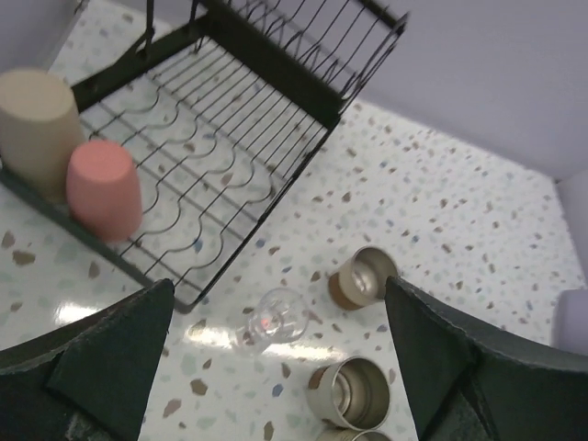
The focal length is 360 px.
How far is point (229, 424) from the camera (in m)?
0.407
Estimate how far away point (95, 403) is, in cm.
9.0
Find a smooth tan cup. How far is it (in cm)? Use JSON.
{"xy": [41, 132], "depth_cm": 32.0}
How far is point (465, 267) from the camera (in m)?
0.667
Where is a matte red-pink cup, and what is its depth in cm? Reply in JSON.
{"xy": [103, 188], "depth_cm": 33.6}
